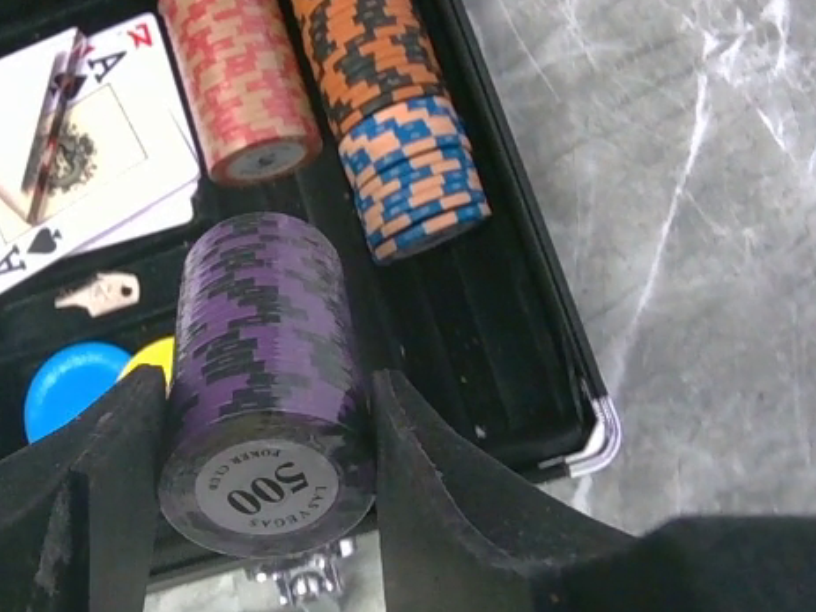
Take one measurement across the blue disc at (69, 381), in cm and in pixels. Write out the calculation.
Real size ≈ 4.0 cm
Edges: (25, 419), (112, 346)
Size in pixels = √((112 − 25)² + (419 − 346)²) = 114 px
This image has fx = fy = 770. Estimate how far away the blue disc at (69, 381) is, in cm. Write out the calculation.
Distance from the camera = focal length × real size ÷ size in pixels = 770 × 4.0 ÷ 114 = 27.0 cm
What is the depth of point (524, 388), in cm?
24.6
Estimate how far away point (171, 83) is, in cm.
26.8
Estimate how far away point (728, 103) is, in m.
0.264
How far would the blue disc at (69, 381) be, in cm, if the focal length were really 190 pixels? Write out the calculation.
Distance from the camera = focal length × real size ÷ size in pixels = 190 × 4.0 ÷ 114 = 6.7 cm
